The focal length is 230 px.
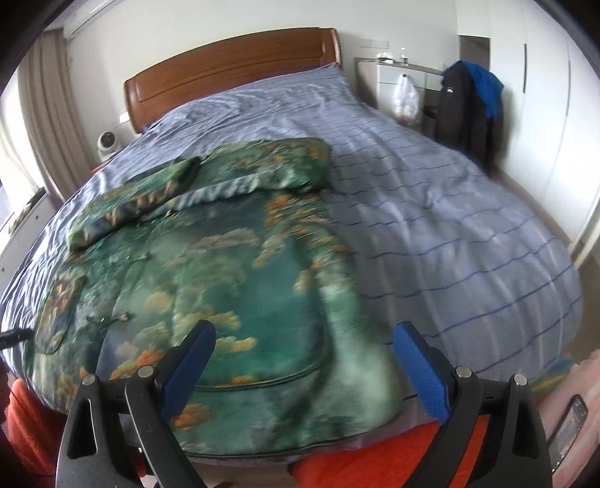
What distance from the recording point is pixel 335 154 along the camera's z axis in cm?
45.1

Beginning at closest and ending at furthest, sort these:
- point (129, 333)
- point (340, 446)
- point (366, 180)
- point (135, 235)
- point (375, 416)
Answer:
point (375, 416)
point (340, 446)
point (129, 333)
point (135, 235)
point (366, 180)

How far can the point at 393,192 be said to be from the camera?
0.327 metres

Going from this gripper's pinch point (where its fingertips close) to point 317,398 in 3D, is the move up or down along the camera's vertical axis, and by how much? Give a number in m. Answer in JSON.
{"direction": "down", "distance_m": 0.057}

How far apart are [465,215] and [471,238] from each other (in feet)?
0.173

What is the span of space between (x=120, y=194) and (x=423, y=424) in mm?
619

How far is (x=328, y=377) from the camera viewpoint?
5.57 inches

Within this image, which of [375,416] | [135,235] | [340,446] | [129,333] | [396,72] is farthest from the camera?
[396,72]

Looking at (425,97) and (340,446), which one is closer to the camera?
(340,446)

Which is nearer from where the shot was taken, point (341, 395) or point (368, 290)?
point (341, 395)

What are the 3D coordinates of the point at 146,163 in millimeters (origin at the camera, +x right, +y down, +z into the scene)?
(-594, -358, 677)

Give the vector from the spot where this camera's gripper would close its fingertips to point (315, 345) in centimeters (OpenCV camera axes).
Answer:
(0.8, 2.6, 2.7)

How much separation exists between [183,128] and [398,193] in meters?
1.266

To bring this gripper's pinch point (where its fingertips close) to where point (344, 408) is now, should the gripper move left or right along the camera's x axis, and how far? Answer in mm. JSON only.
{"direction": "right", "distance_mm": 25}

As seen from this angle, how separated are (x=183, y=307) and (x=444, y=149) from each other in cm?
58.5

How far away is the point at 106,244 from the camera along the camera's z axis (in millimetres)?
293

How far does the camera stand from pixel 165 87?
1.232 meters

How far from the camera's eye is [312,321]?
16.8 centimetres

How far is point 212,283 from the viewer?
7.95 inches

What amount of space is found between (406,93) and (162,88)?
1885mm

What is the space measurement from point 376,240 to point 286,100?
4.260ft

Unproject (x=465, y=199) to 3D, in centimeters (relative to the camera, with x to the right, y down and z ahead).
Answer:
(25.7, -9.2, 29.2)

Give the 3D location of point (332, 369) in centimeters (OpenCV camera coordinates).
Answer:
(2.0, 7.7, 14.4)

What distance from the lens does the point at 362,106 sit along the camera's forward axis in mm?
935

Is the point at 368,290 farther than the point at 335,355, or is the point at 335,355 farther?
the point at 368,290

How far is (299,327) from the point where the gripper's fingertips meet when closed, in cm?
4.1

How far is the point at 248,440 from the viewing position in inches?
4.51
